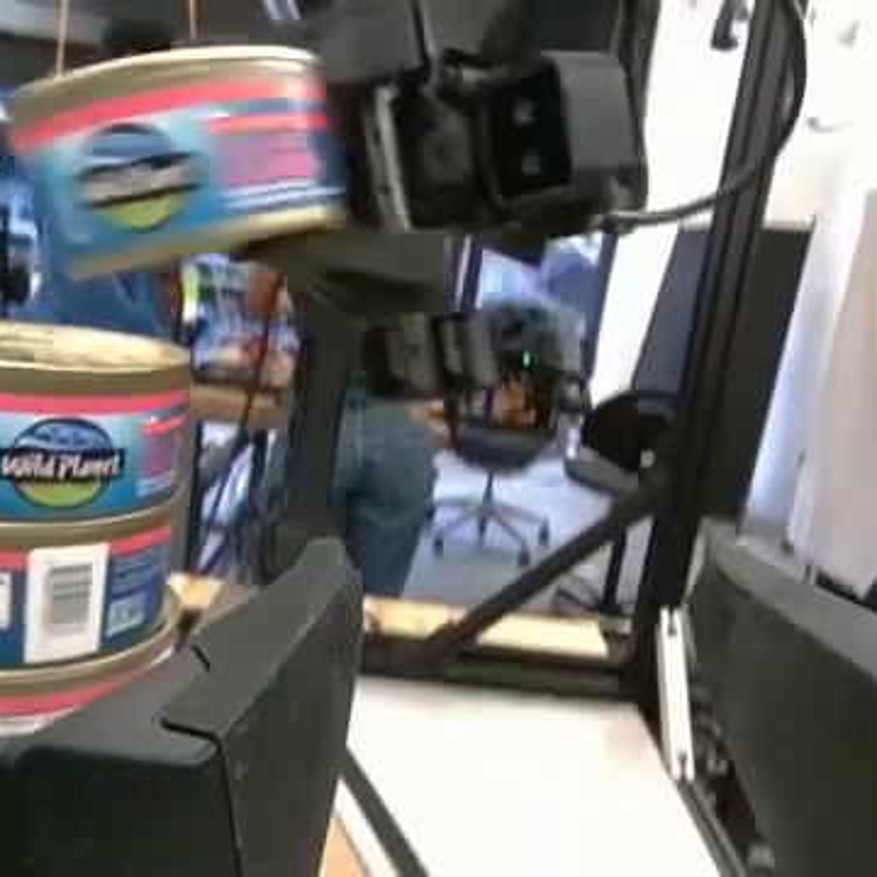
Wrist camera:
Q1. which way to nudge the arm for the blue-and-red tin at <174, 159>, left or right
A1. Left

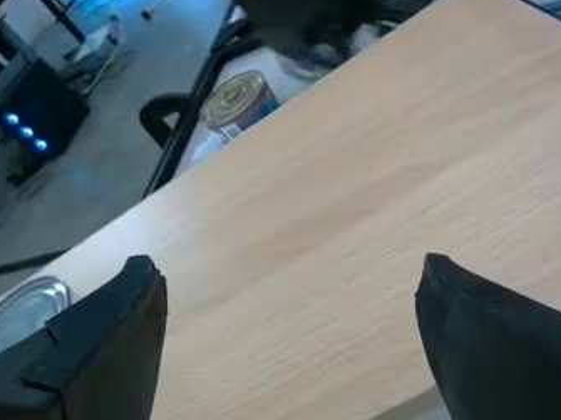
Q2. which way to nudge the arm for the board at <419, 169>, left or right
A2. Right

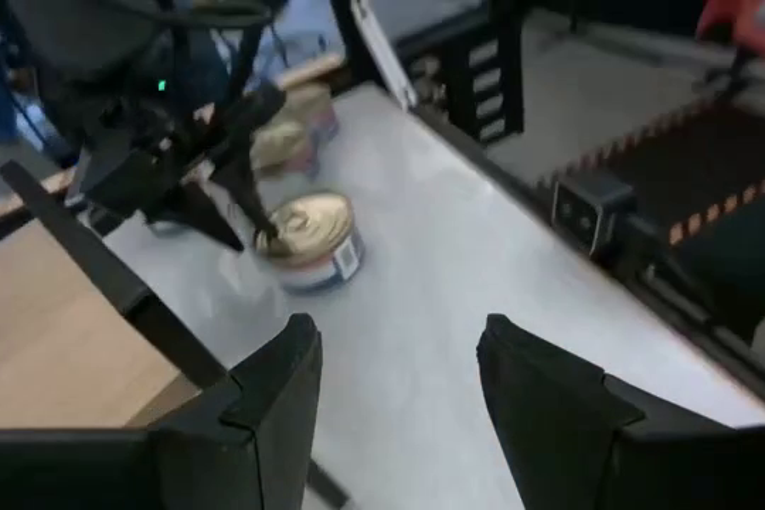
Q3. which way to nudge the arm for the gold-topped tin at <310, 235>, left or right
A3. Left

